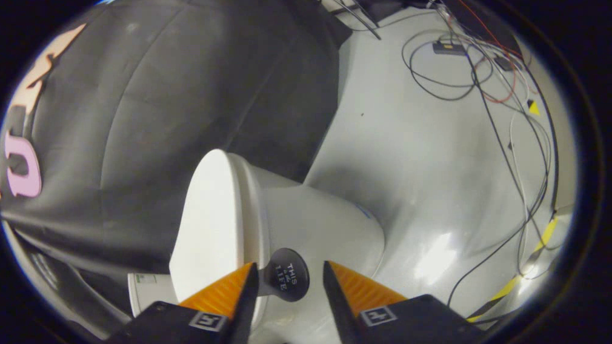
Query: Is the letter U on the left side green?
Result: No, it's pink.
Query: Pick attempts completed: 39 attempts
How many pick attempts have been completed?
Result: 39 pick attempts have been completed.
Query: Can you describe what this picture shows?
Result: A gripper with orange-padded fingers is close to a dark round piece with white lettering in front of a white container, with black cloth on one side and loose cables on a grey floor on the other.
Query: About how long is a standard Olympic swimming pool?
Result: 50 metres
Query: Could you work out the distance between the spot at [205, 119] and the spot at [234, 42]? [millimeters]
Result: 214 mm.
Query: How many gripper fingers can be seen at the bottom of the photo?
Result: Two
Query: What's the depth to the spot at [234, 42]? [millimeters]
Result: 311 mm.
Query: Measure how far the spot at [191, 50] and the black cloth wall seen at [172, 109] are from each other. [millimeters]
Result: 155 mm.
Query: Depth to the black cloth wall seen at [172, 109], please. [millimeters]
Result: 318 mm.
